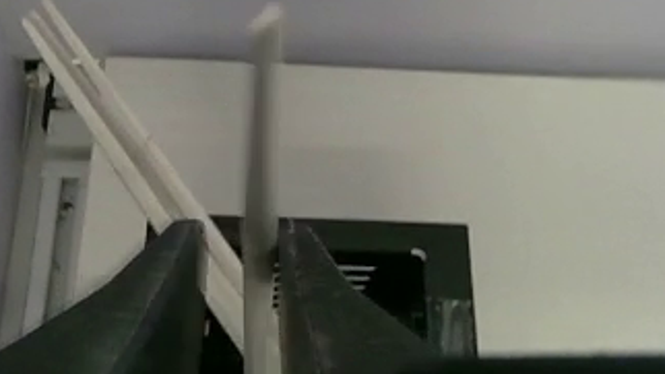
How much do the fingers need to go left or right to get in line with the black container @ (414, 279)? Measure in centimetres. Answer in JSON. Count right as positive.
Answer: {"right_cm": 5.3}
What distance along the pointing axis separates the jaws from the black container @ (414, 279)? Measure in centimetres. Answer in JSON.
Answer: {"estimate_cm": 5.5}
